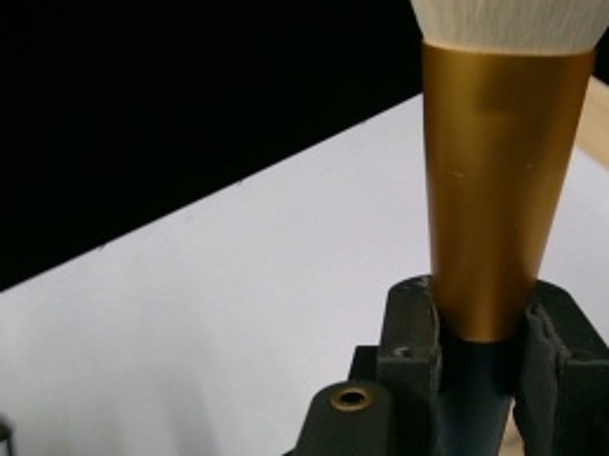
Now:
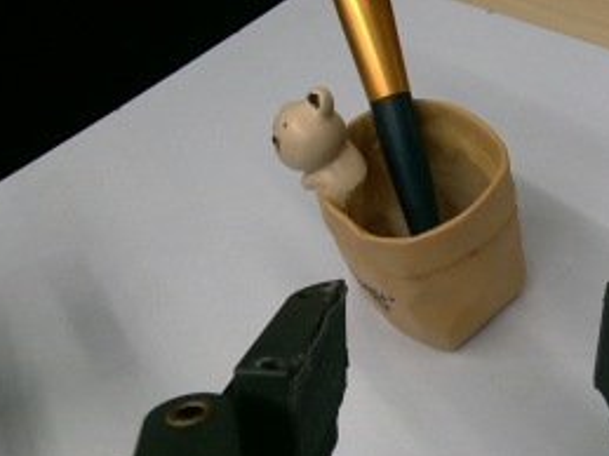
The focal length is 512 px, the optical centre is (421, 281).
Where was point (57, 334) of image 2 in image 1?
[178, 436]
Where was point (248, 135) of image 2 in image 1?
[372, 258]
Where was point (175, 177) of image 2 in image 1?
[297, 285]
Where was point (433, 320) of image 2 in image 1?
out of view
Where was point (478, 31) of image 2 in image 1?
out of view
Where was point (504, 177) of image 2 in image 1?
out of view
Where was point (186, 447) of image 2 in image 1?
on the gripper
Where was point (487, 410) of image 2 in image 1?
out of view
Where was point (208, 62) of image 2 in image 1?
[333, 152]
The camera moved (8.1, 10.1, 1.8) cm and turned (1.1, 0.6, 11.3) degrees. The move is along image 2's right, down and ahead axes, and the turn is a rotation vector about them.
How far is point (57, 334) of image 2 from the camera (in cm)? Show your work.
Match in image 1: (178, 436)
Lens distortion: small
Corrected for the turn = (178, 436) rotated by (-1.1, -0.6, -11.3) degrees = (206, 493)
Shift in y = 493 − 334 = 159 px
Pixels from centre = 493 − 281 = 212 px
Depth = (focal length × move down − pixels from centre × move ahead) ÷ shift = (512 × 10.1 − 212 × 1.8) ÷ 159 = (5171.2 − 381.6) ÷ 159 = 4789.6 ÷ 159 = 30.1 cm
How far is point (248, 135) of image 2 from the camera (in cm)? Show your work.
Match in image 1: (372, 258)
Lens distortion: small
Corrected for the turn = (372, 258) rotated by (-1.1, -0.6, -11.3) degrees = (364, 278)
Shift in y = 278 − 135 = 143 px
Pixels from centre = 278 − 281 = -3 px
Depth = (focal length × move down − pixels from centre × move ahead) ÷ shift = (512 × 10.1 − (-3) × 1.8) ÷ 143 = (5171.2 − (-5.4)) ÷ 143 = 5176.6 ÷ 143 = 36.2 cm
